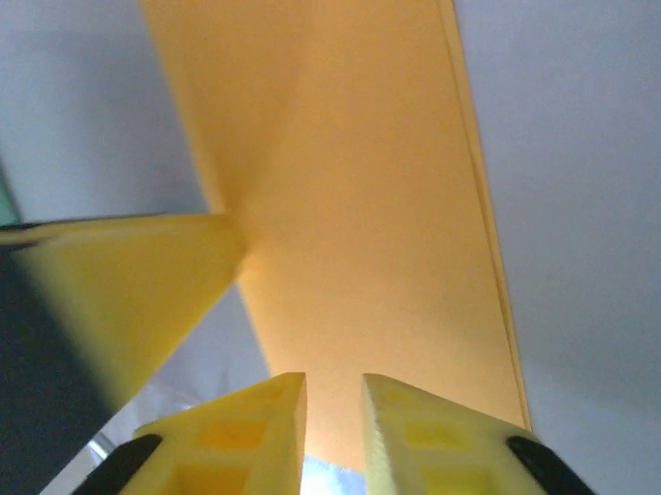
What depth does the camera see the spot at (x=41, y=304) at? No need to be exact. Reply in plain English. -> The spot at (x=41, y=304) lies at roughly 8 cm from the camera.
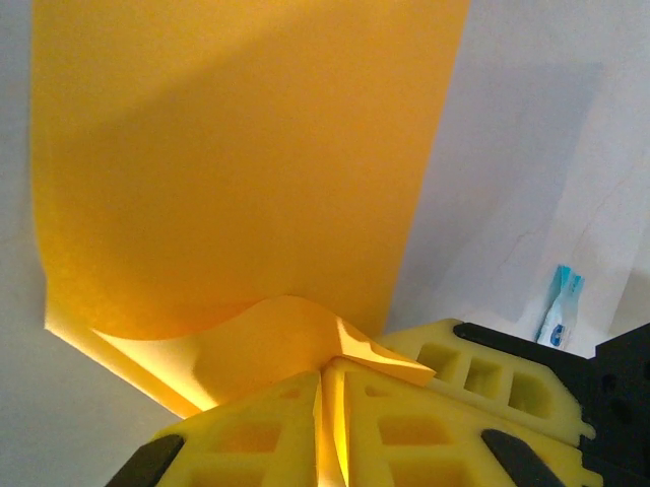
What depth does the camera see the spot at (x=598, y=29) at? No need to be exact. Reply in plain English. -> The spot at (x=598, y=29) lies at roughly 19 cm from the camera.
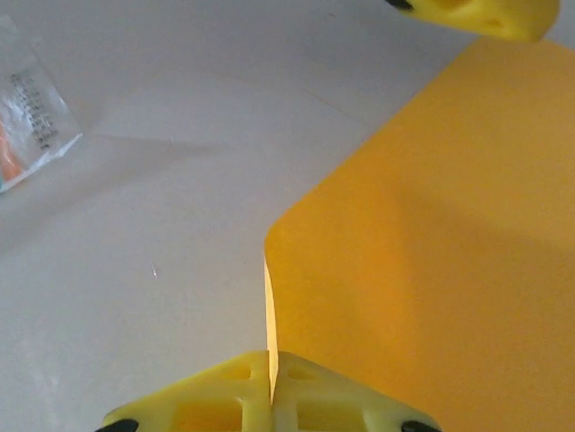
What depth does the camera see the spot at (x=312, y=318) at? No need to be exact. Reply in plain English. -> The spot at (x=312, y=318) lies at roughly 13 cm from the camera.
